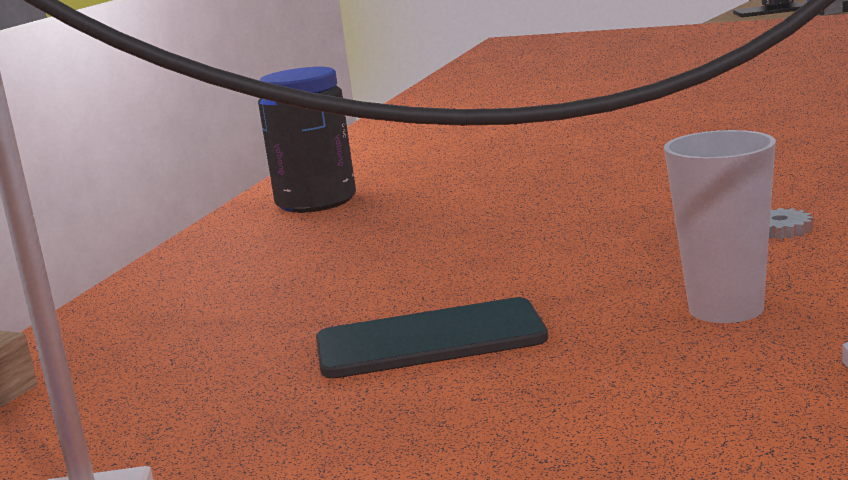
excess range of the gear at pixel [789, 223] relative to the phone at pixel [429, 337]	12.4 centimetres
the jar at pixel [307, 145] rearward offset from the cup at pixel [722, 219]	35.6 centimetres
the surface at [402, 364] observed depth	74.0 centimetres
